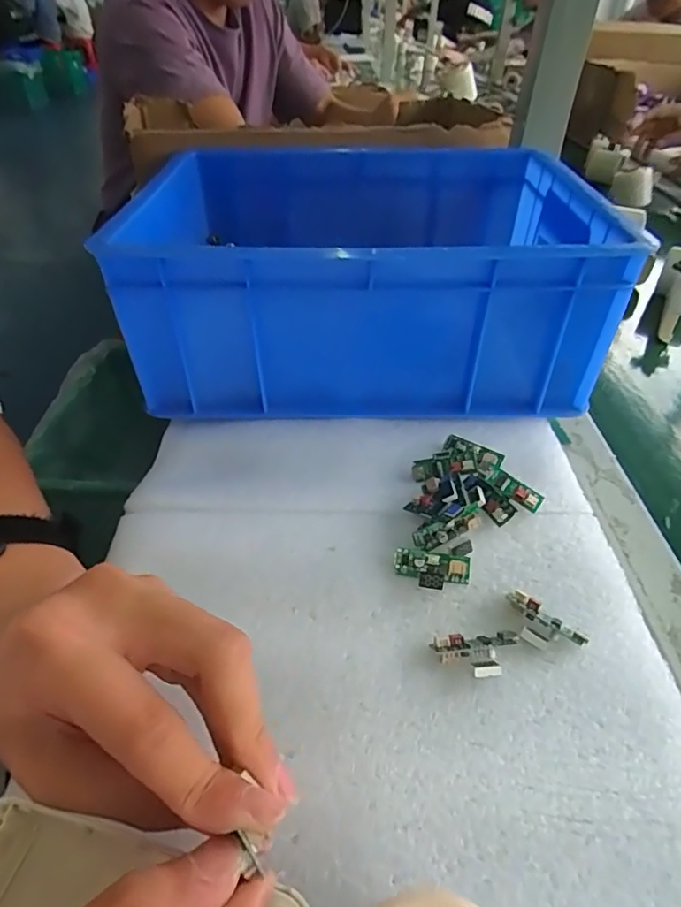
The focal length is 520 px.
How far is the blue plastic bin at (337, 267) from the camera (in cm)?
42.7
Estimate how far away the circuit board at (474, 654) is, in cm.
23.4
